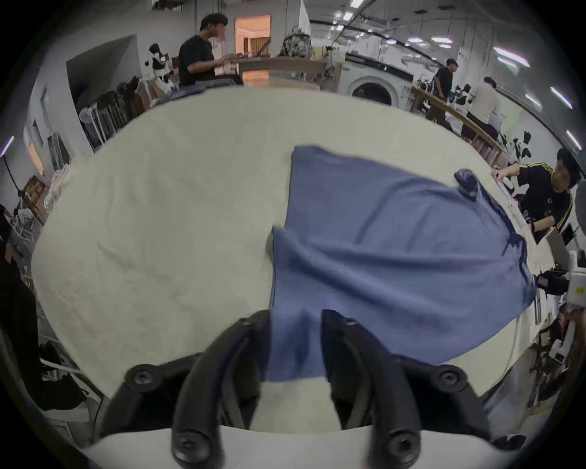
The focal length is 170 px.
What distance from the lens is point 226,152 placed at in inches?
11.41

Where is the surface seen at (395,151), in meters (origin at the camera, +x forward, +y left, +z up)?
(0.360, -0.260, 0.213)

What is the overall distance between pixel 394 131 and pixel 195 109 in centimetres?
69.5

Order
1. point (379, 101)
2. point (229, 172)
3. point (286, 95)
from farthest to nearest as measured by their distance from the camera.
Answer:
point (379, 101) → point (286, 95) → point (229, 172)

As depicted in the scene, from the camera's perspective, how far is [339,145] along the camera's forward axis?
1.093ft

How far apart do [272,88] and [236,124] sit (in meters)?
0.541

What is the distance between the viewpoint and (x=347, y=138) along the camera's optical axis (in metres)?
0.359

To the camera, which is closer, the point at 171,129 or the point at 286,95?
the point at 171,129

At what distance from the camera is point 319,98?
57.9 cm

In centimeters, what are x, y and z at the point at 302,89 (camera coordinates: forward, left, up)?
(67.2, -4.7, 72.6)

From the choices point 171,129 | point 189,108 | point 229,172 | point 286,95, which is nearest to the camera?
point 229,172

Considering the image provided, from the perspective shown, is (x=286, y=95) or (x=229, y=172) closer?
(x=229, y=172)

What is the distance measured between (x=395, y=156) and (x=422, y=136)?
1.207 feet

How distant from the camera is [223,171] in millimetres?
262

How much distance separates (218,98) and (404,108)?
1428 millimetres

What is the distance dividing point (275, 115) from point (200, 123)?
20.9 cm

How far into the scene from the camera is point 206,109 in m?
0.442

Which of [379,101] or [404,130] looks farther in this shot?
[379,101]

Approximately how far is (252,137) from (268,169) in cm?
12.0

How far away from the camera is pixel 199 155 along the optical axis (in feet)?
0.927

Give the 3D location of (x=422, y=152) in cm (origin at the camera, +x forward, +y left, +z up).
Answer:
(38.8, -38.7, 24.6)

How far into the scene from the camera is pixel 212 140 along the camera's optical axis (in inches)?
12.32

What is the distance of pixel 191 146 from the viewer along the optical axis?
300 mm
